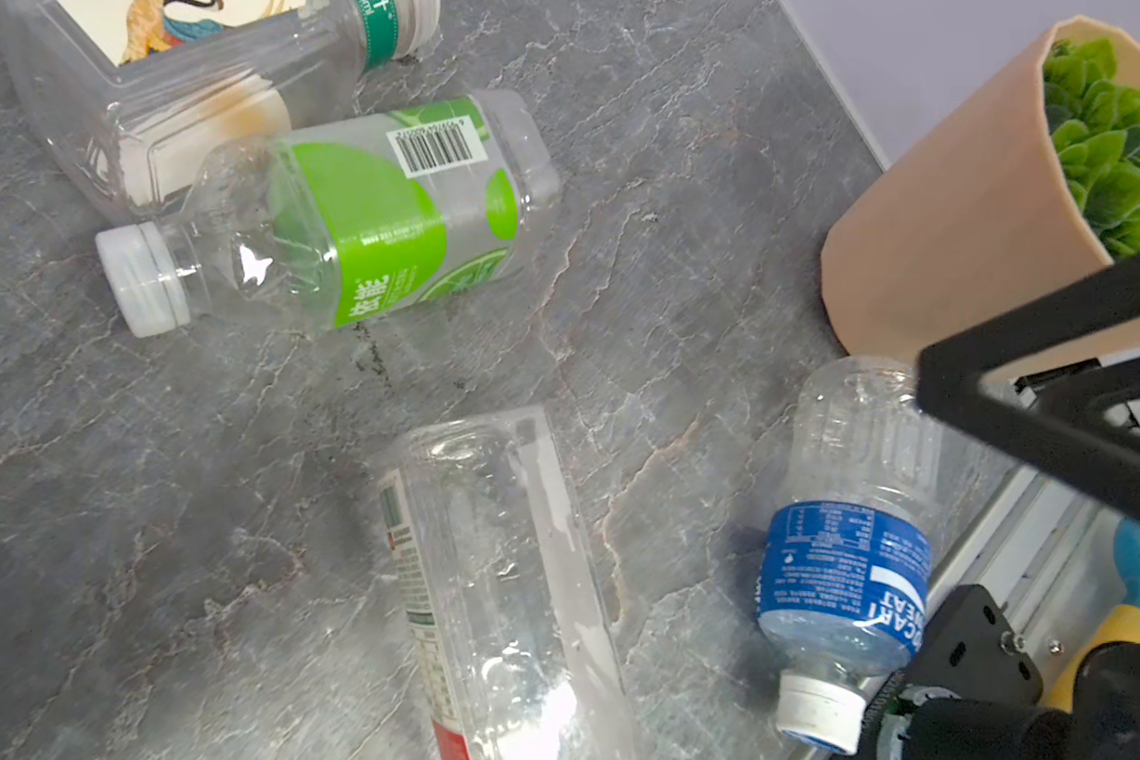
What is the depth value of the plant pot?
10.6 inches
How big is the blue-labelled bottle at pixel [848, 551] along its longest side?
6.3 inches
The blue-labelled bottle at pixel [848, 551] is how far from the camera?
9.9 inches
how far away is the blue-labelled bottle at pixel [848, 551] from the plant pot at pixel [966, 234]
5.5 inches
